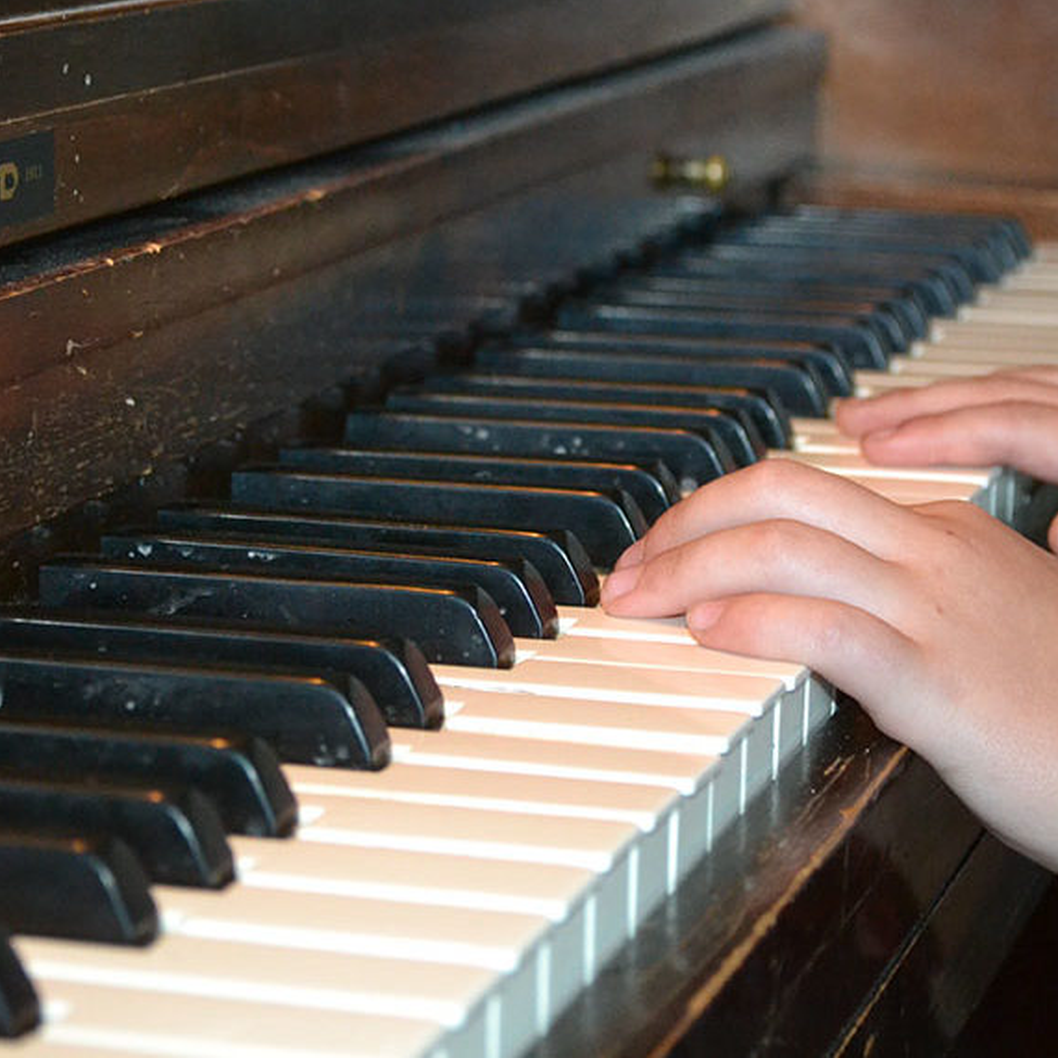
The white piano key at (267, 975) appears at a camera distance of 46 cm.
